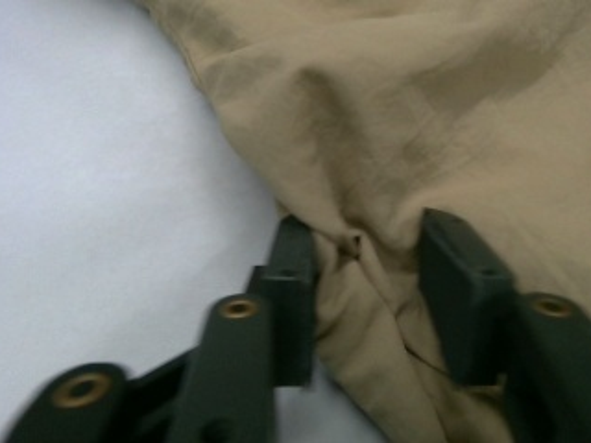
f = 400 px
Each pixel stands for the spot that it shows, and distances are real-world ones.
* **d(the spot at column 305, row 381, the spot at column 143, row 312):** 5.5 cm
* **depth at the spot at column 422, row 106:** 10.6 cm
* **the shorts at column 490, row 139 camera depth:** 11.1 cm
* **the spot at column 287, row 281 depth (from camera):** 7.3 cm
* **sensor-to-spot at column 143, row 146 distance:** 13.8 cm
* **depth margin the spot at column 96, row 32 over the spot at column 342, row 360:** 8.7 cm
